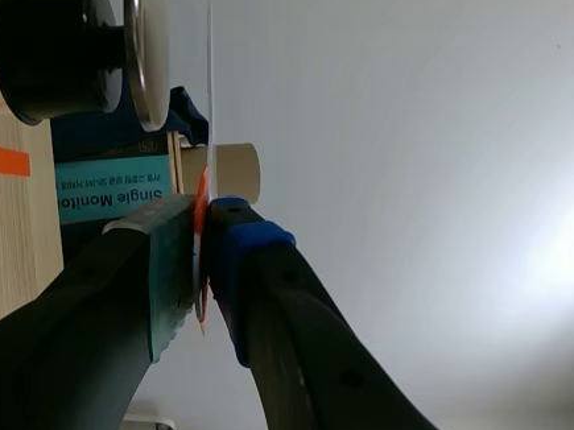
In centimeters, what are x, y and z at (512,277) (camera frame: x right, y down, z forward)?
(67.0, 18.6, 158.2)

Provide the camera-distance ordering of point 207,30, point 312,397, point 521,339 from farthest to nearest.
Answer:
point 521,339, point 207,30, point 312,397

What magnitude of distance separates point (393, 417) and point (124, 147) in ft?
1.77

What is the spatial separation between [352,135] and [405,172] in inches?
7.10

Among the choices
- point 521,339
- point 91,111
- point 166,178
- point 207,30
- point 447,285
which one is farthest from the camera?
point 521,339

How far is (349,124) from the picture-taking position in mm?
1108

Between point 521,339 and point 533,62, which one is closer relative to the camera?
point 533,62

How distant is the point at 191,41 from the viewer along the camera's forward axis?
3.056ft

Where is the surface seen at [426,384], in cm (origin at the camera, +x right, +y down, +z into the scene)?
(55.2, 67.2, 209.7)

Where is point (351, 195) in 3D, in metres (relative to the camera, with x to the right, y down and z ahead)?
(0.155, -0.047, 1.269)

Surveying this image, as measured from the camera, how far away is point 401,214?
133.4 centimetres

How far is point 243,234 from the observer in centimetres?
10.5

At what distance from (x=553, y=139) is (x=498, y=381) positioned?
126.5 centimetres

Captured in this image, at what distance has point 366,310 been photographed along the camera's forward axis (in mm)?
1662

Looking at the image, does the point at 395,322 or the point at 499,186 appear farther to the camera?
the point at 395,322

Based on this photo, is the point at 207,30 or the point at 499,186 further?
the point at 499,186

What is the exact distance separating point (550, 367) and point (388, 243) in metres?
1.10

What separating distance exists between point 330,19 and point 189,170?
0.48 metres

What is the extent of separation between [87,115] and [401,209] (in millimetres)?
939

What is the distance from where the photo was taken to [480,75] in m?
1.05

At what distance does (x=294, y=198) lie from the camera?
1256mm

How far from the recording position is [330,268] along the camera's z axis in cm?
147.7

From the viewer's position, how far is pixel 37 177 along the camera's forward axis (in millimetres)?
436
